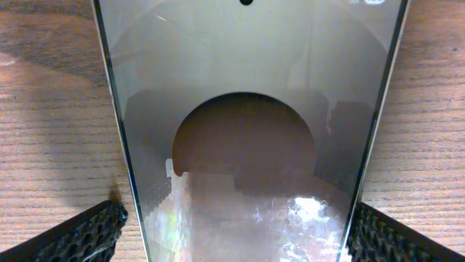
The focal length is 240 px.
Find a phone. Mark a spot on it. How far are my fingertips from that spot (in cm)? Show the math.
Where the fingertips would meet: at (231, 215), depth ~ 9.5 cm
Phone: at (249, 78), depth ~ 7.2 cm
Ahead = object depth - fingertip depth = 7.2 - 9.5 = -2.3 cm
Right of the fingertips ~ 0.6 cm
Down from the fingertips ~ -5.0 cm
Distance = sqrt(ahead**2 + right**2 + down**2) = sqrt((-2.3)**2 + 0.6**2 + (-5.0)**2) = 5.5 cm
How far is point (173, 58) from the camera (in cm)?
7.0
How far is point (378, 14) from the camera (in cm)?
6.5
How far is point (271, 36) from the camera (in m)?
0.067
